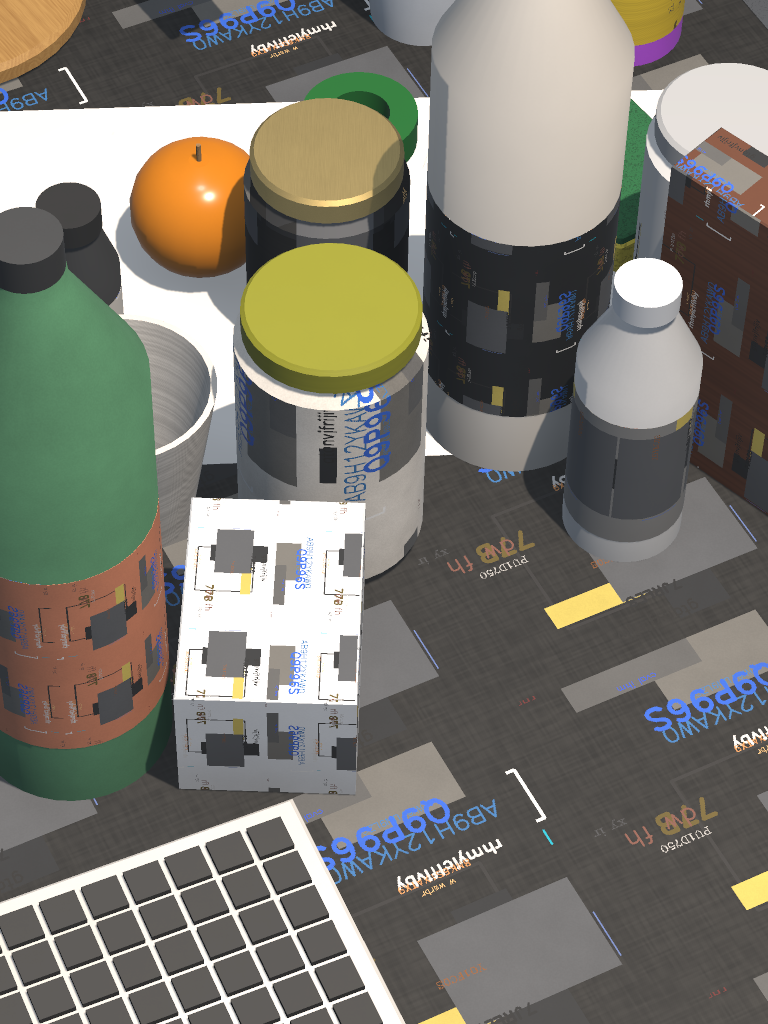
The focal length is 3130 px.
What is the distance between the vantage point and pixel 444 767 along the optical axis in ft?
4.583

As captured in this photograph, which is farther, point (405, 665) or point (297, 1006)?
point (405, 665)

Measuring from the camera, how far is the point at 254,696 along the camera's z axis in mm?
1335

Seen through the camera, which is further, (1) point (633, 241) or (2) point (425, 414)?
(1) point (633, 241)

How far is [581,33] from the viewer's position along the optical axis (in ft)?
4.325

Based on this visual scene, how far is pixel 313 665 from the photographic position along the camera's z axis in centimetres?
134.6

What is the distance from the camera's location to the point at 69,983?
1.308 metres

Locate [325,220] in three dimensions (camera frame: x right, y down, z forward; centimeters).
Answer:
(-2.7, -13.6, 146.5)

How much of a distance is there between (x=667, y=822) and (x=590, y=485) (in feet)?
0.536

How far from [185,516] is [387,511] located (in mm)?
105

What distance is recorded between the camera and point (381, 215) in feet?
4.844

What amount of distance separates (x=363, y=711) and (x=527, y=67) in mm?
302

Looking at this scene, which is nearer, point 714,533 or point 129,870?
point 129,870

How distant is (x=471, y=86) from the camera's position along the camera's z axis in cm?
133.0

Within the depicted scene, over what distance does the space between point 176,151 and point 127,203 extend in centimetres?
7.5

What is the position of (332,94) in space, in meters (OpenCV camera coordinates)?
(-0.027, -0.219, 1.643)

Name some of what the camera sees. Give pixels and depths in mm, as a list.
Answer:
- jar (335,389): 1353 mm

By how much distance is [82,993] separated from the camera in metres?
1.302
